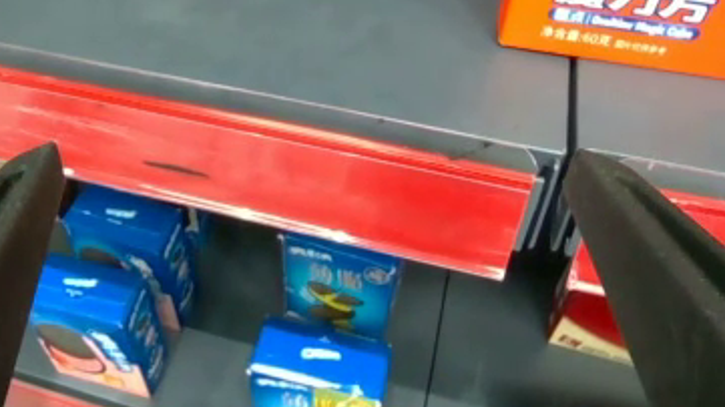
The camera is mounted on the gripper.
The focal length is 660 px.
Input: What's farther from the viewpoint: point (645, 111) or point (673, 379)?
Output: point (645, 111)
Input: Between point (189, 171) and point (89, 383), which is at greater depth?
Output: point (89, 383)
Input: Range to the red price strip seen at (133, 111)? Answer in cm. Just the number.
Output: 23.5
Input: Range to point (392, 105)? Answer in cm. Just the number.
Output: 23.7
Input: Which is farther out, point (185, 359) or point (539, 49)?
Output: point (185, 359)
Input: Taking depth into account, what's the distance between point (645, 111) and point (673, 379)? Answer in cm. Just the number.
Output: 16.3
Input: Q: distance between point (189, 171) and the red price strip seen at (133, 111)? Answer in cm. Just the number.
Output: 3.1
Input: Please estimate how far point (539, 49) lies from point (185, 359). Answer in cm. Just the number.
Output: 44.8
